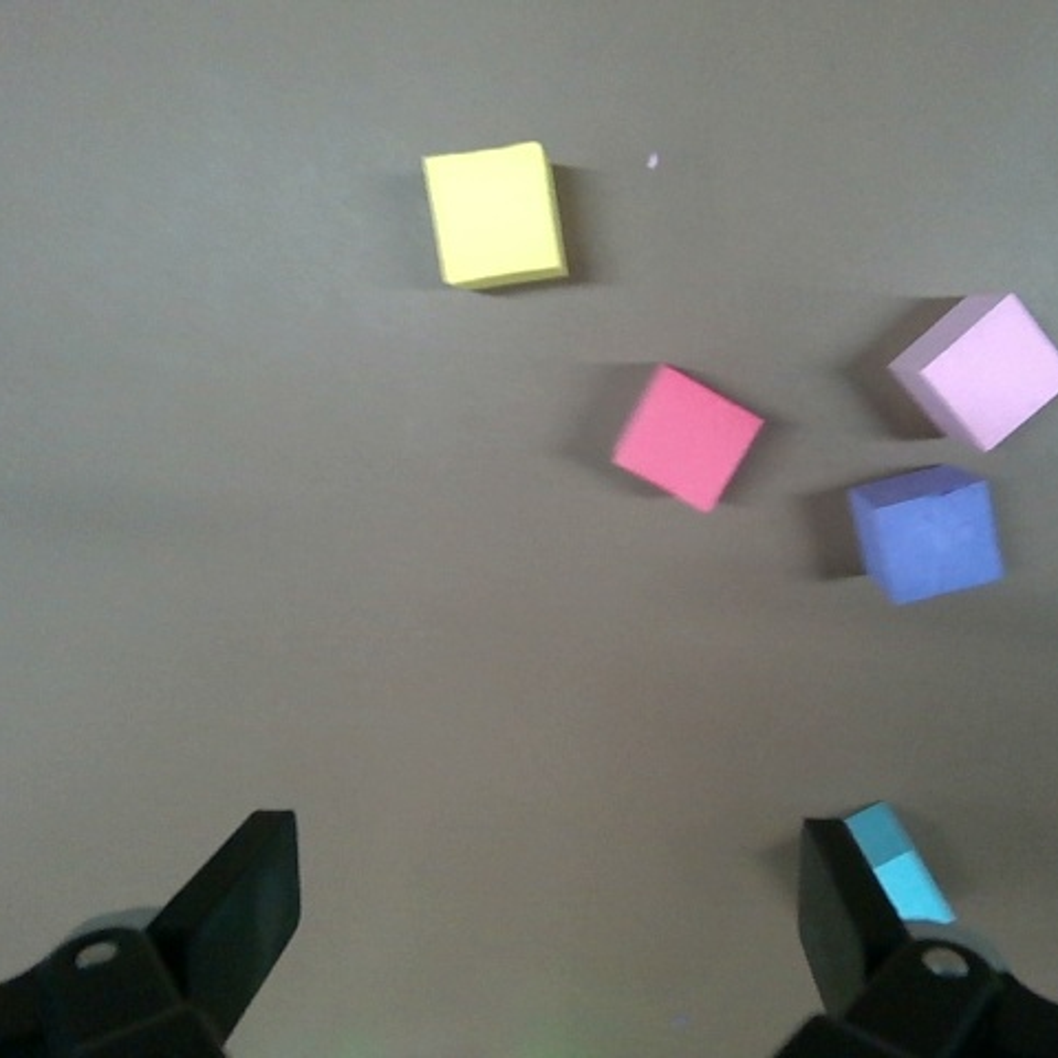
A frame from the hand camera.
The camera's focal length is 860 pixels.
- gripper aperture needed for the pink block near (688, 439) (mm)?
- Just about 64 mm.
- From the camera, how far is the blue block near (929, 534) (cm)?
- The depth is 48.0 cm.
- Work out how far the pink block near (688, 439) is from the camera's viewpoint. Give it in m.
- Somewhere near 0.472 m.
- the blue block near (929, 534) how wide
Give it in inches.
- Maybe 2.9 in.
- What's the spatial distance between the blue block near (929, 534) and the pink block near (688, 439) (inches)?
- The distance is about 5.8 in.
